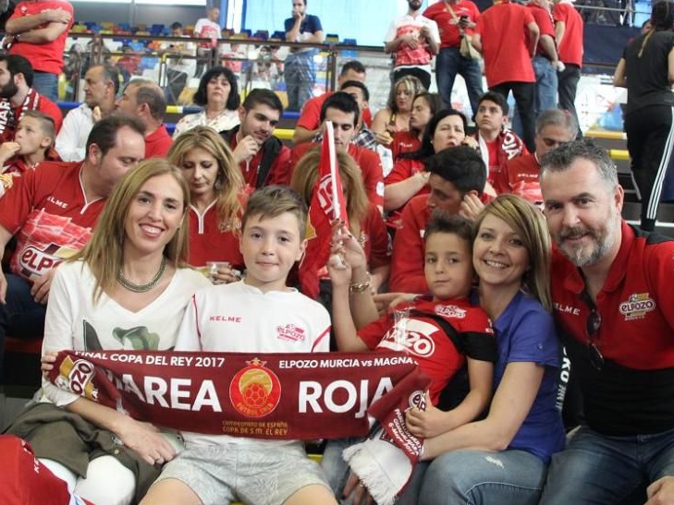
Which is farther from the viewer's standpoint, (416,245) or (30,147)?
(30,147)

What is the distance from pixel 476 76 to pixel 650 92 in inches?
83.3

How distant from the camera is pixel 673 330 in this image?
223cm

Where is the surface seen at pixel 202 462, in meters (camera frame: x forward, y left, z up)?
(2.32, 0.41, -0.64)

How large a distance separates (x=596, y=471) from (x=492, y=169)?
10.3ft

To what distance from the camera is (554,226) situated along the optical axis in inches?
89.8

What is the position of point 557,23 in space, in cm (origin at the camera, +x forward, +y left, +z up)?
(758, -222, 231)

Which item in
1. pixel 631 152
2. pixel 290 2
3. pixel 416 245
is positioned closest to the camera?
pixel 416 245

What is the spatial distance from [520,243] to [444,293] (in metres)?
0.33

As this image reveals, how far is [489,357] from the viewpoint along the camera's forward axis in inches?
96.7

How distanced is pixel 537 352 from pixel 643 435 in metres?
0.40

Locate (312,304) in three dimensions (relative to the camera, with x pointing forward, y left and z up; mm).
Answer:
(2620, 83, -179)

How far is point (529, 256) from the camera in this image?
2542 millimetres

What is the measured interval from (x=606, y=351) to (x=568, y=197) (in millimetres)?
497

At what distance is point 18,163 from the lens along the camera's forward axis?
16.2 feet

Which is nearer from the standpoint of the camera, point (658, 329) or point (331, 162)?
point (658, 329)

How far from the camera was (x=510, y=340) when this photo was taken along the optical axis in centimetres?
245

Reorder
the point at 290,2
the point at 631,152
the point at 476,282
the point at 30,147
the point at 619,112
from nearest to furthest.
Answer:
the point at 476,282 < the point at 30,147 < the point at 631,152 < the point at 619,112 < the point at 290,2

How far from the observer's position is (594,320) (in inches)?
91.3

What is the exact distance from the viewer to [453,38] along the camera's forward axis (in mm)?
7459

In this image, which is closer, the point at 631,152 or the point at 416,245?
the point at 416,245

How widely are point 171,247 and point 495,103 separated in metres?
3.09

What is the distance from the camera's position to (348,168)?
3.61 metres
